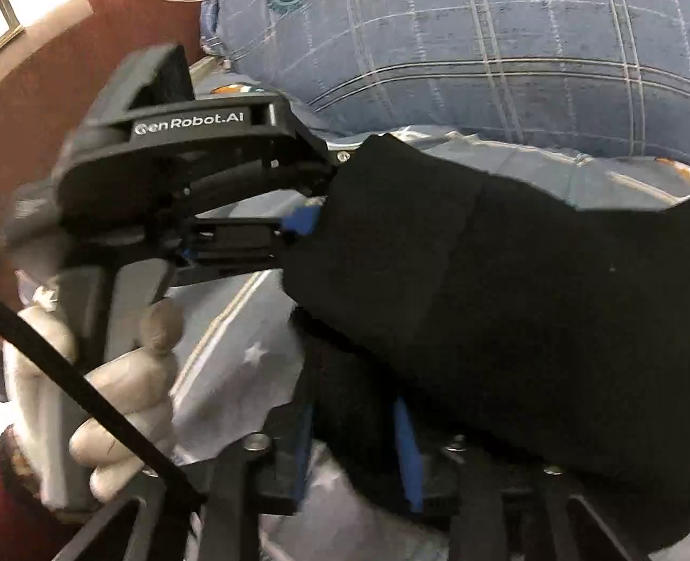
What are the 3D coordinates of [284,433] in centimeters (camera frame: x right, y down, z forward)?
(-1.7, 4.3, 8.4)

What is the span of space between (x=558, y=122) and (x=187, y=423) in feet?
1.482

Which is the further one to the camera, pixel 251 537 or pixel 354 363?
pixel 354 363

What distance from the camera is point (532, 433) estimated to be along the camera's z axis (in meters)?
0.082

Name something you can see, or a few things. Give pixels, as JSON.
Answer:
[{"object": "black pants", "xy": [542, 300]}]

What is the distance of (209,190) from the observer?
11.2 centimetres

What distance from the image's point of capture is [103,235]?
9.9cm

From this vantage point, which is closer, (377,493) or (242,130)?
(242,130)

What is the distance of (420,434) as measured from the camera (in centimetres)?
8.3

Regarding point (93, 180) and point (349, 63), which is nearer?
point (93, 180)

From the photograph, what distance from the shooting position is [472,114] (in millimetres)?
330

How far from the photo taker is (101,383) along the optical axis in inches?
3.64

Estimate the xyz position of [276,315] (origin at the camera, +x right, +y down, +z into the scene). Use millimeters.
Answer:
(-51, 26, 241)

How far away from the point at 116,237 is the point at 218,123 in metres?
0.062

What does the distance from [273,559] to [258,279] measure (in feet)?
0.721

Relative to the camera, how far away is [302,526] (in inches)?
5.60

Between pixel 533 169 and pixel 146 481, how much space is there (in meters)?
0.335

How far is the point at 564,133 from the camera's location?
278mm
